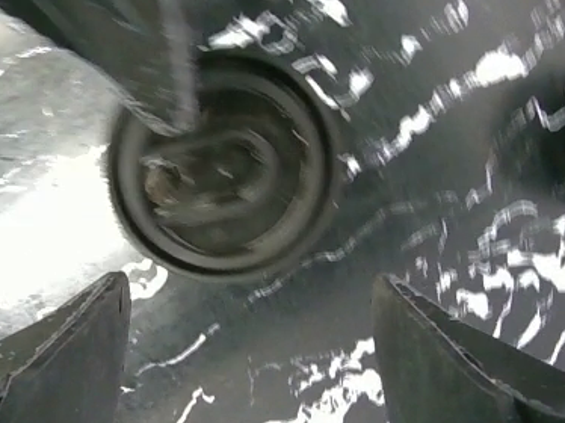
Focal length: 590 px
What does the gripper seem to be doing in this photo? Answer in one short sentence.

It seems to be positioned over a round, dark object, perhaps about to pick it up.

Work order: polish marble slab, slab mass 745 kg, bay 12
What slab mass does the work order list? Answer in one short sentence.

The work order lists a slab mass of 745 kg.

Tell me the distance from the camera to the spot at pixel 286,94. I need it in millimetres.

210 millimetres

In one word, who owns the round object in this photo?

Unknown

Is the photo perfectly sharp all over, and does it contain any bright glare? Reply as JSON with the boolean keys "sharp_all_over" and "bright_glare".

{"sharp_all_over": false, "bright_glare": true}

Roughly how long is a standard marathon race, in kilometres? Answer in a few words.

About 42 kilometres

